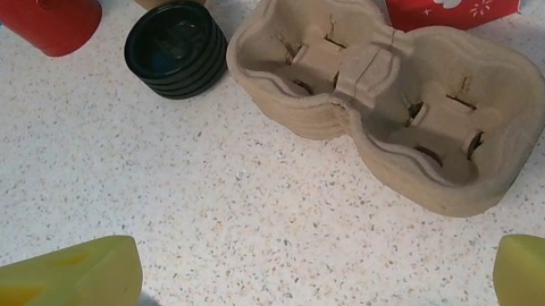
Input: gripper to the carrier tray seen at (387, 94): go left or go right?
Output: right
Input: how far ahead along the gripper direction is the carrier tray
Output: 18.8 cm
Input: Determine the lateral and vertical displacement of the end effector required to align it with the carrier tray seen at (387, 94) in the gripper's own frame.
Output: right: 4.8 cm; down: 5.5 cm
